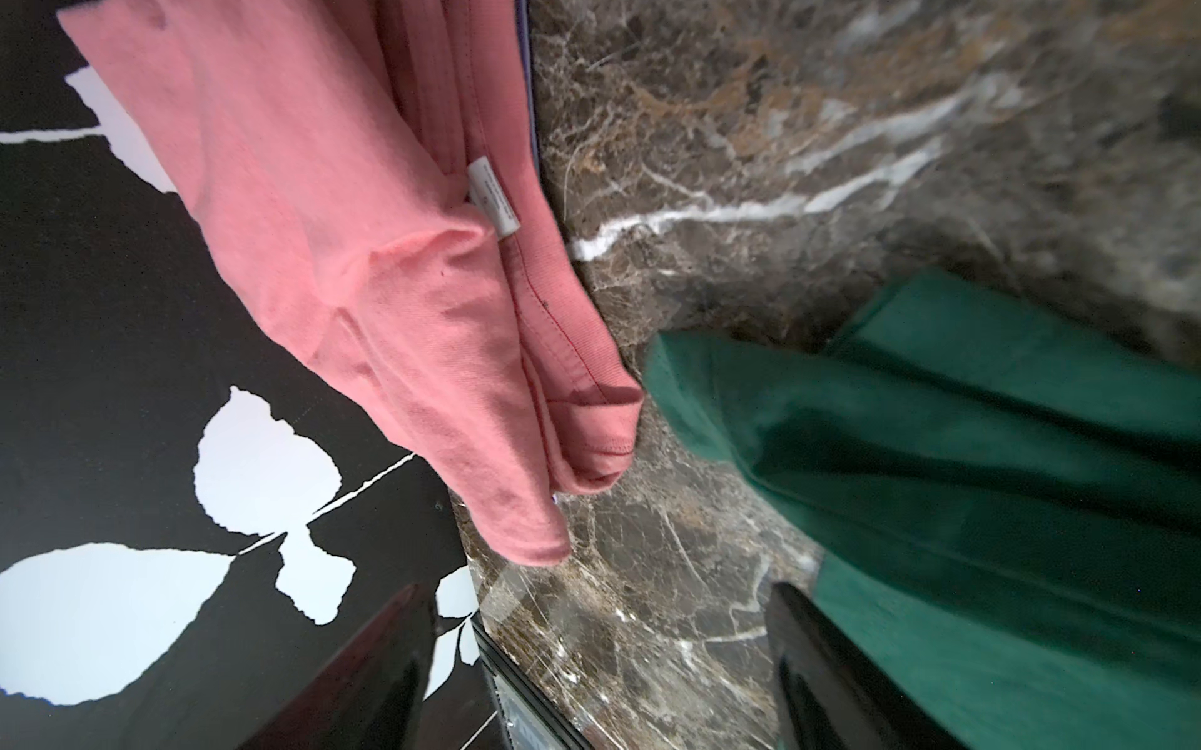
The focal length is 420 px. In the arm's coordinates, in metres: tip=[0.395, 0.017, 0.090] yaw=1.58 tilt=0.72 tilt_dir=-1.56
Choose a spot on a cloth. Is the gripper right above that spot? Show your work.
Cloth: at (319, 115)
Going straight down, the gripper lands at: (732, 440)
Offset right in the picture ≈ -0.099 m
Offset up in the picture ≈ 0.093 m
Picture right, in the arm's axes = (cos(yaw), sin(yaw)) = (cos(1.58), sin(1.58)) = (-0.009, 1.000)
Picture up, in the arm's axes = (-sin(yaw), cos(yaw)) = (-1.000, -0.009)
Move = offset right × picture right + offset up × picture up = -0.099 × (-0.009, 1.000) + 0.093 × (-1.000, -0.009) = (-0.092, -0.100) m
Target = tip + move = (0.395, 0.017) + (-0.092, -0.100) = (0.303, -0.083) m
Length of the move = √((-0.092)² + (-0.100)²) = 0.136 m
Lined up (within 0.02 m)? 0.136 ≥ 0.02, so no
